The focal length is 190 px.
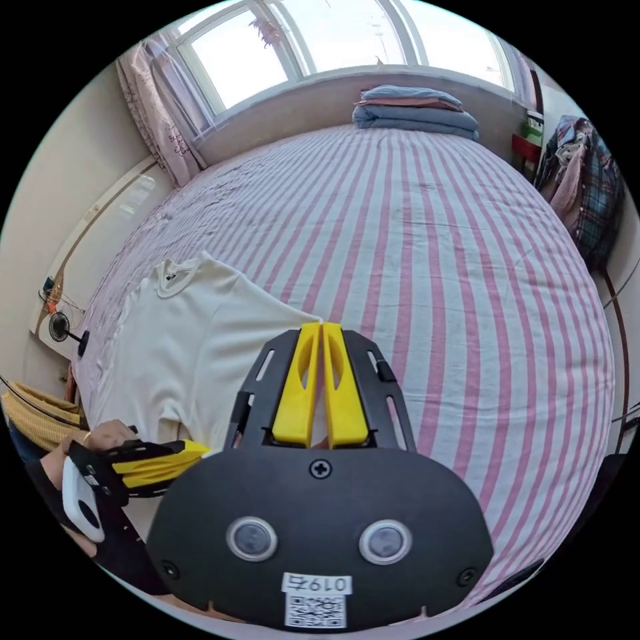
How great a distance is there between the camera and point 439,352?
179mm

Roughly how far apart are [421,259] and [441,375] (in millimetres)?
165

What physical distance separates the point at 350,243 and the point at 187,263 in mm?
426

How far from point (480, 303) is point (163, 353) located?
547mm

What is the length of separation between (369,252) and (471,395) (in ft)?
0.770

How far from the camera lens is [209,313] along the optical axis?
0.985 feet

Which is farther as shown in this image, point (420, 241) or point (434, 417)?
point (420, 241)

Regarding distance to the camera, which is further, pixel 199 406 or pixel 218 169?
pixel 218 169

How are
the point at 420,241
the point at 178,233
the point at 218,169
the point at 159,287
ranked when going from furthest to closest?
the point at 218,169 → the point at 178,233 → the point at 159,287 → the point at 420,241

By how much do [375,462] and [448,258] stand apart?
11.17 inches

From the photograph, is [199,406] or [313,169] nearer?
[199,406]

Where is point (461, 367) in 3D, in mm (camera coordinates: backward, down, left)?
(-163, 44, -149)

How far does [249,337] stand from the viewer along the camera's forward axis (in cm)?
25.0

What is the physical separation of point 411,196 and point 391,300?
27.4 cm

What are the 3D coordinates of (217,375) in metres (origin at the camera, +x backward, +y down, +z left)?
(-0.236, 0.071, 0.149)

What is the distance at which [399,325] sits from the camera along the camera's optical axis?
0.207 meters

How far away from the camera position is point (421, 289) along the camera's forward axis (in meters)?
0.219

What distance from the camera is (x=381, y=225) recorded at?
0.292m

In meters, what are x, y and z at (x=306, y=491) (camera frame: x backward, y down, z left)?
(-0.039, 0.045, 0.004)

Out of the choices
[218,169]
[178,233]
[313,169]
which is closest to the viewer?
[313,169]

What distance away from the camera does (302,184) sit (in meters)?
0.458

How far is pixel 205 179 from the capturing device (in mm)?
1097

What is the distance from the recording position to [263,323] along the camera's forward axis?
9.98 inches
